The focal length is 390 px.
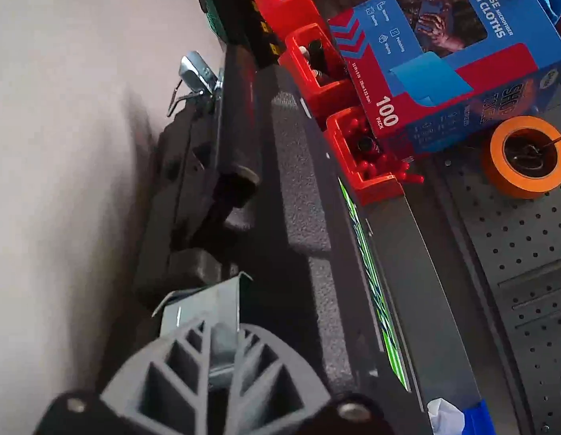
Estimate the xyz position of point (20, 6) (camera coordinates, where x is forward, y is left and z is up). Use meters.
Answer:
(0.198, 0.154, 0.130)

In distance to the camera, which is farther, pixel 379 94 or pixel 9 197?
pixel 379 94

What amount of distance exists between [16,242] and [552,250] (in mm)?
661

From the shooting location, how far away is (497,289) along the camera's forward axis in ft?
1.91

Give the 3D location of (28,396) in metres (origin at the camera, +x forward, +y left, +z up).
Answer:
(0.125, 0.093, -0.068)

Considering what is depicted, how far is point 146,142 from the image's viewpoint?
281 mm

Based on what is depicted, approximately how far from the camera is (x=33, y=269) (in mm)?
149

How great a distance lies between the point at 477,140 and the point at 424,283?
22.9 cm

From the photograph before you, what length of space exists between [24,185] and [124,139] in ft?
0.33

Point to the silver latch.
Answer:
(208, 317)

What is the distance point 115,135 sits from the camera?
0.24 meters

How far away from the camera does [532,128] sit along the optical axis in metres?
0.55

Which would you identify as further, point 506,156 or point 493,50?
point 506,156

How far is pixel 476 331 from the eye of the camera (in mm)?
591

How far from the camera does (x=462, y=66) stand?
44.9 centimetres

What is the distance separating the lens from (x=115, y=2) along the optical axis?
32.0 cm

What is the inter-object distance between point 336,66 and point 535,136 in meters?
0.30

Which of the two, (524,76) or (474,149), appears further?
(474,149)
